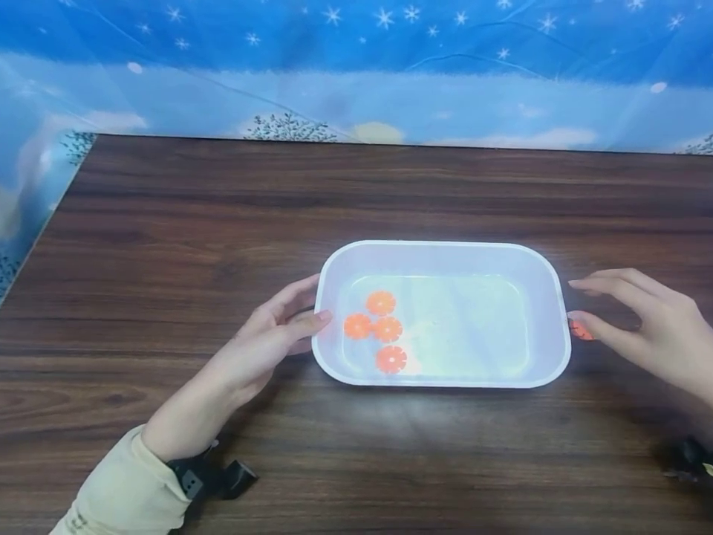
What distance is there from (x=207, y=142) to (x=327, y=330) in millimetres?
369

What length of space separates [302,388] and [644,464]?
0.350 meters

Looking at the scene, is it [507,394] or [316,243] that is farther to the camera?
[316,243]

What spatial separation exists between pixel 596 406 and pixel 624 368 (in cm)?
5.6

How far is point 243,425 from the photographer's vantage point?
389 mm

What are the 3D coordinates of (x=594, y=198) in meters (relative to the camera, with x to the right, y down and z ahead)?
(0.325, -0.106, 0.472)

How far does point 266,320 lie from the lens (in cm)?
34.3

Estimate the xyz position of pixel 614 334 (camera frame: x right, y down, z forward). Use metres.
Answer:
(0.214, 0.062, 0.284)

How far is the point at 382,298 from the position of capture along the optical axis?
437mm

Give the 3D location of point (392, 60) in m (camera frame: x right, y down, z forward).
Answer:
(0.042, -0.268, 0.435)

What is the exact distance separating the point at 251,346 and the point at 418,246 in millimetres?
205

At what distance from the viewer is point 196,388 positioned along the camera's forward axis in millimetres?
300

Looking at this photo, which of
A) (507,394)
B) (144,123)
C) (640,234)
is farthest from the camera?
(144,123)

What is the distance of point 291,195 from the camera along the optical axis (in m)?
0.512

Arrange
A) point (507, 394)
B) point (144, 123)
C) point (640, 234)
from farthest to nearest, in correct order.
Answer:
1. point (144, 123)
2. point (640, 234)
3. point (507, 394)

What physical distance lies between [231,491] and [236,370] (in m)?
0.131

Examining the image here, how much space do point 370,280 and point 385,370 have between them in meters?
0.112

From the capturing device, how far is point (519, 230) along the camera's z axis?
0.456 metres

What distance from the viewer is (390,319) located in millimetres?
416

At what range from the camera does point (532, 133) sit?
0.497 metres

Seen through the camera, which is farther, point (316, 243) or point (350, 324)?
point (316, 243)

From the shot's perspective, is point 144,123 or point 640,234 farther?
point 144,123

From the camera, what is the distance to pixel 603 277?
0.299 m
